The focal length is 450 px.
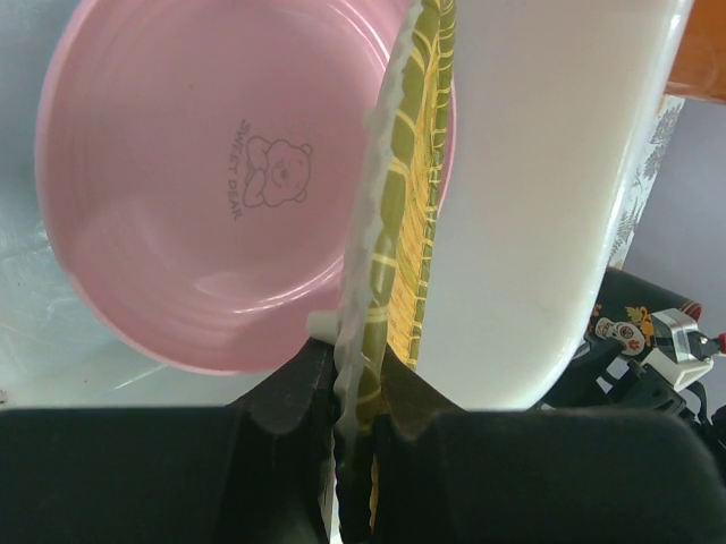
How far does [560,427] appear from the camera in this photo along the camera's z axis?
3.3 centimetres

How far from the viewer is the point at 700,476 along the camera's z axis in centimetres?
3.1

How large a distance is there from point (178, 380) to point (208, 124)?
0.14 metres

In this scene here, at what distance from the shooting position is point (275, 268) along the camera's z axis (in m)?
0.23

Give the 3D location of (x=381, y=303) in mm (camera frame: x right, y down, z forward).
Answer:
(6, 6, 96)

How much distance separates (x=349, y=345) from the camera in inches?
3.74

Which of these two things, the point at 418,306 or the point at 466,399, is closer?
the point at 418,306

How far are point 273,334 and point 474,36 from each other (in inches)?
7.18

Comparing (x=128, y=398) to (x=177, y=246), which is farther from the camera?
(x=128, y=398)

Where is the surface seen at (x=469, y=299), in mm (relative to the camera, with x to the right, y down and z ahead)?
(73, 15, 282)

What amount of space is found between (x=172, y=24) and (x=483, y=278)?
0.21 m

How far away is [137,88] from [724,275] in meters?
0.71

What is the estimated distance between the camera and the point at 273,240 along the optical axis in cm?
22.5

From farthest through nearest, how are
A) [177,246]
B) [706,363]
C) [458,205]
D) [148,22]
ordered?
1. [706,363]
2. [458,205]
3. [177,246]
4. [148,22]

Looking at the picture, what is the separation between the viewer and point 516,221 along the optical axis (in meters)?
0.24

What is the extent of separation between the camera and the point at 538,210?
23.3 centimetres

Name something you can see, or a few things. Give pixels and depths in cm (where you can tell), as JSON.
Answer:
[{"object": "yellow plate", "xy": [399, 227]}, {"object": "pink plate", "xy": [217, 193], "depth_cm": 19.6}]

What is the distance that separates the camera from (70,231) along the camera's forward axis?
147mm
